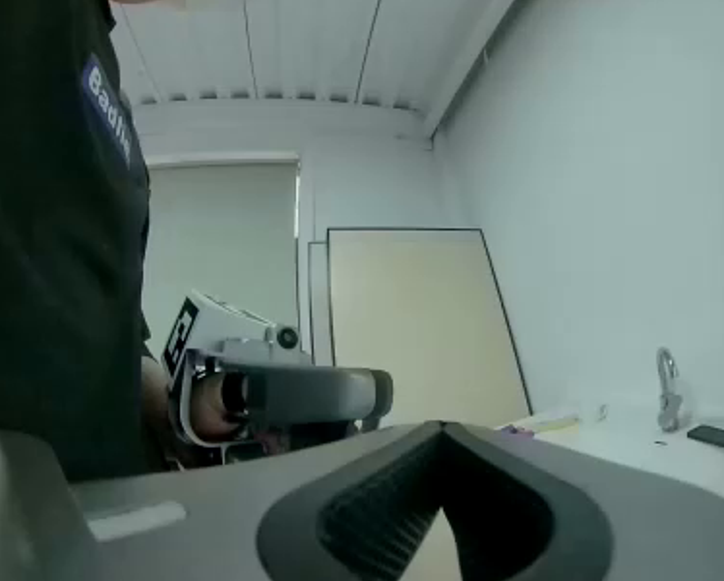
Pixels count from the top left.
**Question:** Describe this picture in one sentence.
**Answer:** A person in dark clothing holds a gripper device in a white room, with a large beige board leaning against the wall and a faucet on a white counter to the right.

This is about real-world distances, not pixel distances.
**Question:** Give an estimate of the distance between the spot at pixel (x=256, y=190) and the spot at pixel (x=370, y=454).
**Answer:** ~80.6 in

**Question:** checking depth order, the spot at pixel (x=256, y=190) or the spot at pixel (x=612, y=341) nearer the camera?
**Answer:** the spot at pixel (x=612, y=341)

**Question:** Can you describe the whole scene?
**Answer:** The view is from a gripper, whose dark ridged jaws show at the bottom, looking across a room with white walls and a panelled ceiling. On the left, a person in a dark top with a blue and white label holds a white and grey device with a black and white marker on it. Behind them are a pale door-like panel and a dark-edged beige board, and on the right is a white counter with a silver faucet and a few small items.

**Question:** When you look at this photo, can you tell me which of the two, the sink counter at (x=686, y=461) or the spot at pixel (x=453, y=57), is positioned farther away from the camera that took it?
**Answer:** the spot at pixel (x=453, y=57)

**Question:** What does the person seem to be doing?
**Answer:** Operating a hand-held gripper device

